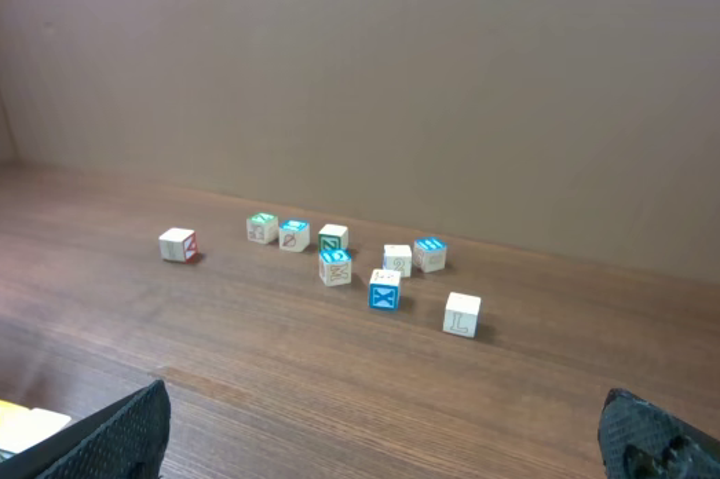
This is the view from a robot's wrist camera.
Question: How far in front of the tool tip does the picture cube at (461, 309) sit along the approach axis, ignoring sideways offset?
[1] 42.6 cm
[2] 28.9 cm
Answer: 2

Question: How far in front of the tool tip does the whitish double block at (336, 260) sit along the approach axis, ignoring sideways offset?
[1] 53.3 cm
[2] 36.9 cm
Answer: 2

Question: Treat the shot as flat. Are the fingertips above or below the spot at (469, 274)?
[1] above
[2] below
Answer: 2

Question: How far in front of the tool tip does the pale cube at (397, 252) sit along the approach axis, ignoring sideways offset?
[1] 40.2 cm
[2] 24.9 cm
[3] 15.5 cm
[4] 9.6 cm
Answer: 1

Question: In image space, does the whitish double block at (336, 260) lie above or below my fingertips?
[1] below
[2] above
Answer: 2

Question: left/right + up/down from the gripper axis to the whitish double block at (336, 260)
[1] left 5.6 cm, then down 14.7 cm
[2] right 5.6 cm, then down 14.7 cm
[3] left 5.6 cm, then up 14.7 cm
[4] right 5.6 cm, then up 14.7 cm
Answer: 1

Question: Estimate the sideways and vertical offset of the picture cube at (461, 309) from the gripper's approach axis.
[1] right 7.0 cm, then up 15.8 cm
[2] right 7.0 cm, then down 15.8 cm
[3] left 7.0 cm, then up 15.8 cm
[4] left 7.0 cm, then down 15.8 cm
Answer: 2

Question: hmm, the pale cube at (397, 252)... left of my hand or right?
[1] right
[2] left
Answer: 1

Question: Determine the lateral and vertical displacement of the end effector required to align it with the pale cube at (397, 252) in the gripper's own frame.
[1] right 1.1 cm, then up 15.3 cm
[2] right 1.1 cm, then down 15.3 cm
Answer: 2

